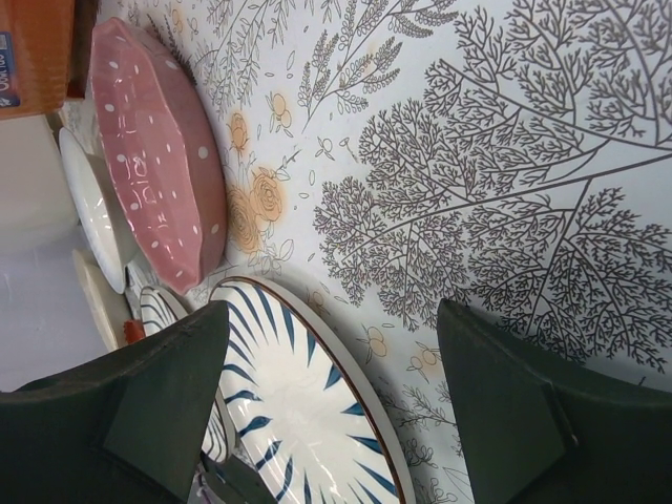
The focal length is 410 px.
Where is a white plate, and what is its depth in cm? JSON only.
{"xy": [108, 305], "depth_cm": 62.9}
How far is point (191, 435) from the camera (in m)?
0.11
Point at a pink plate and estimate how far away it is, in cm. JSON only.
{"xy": [160, 147], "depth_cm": 29.5}
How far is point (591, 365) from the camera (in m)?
0.12
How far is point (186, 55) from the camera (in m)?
0.24
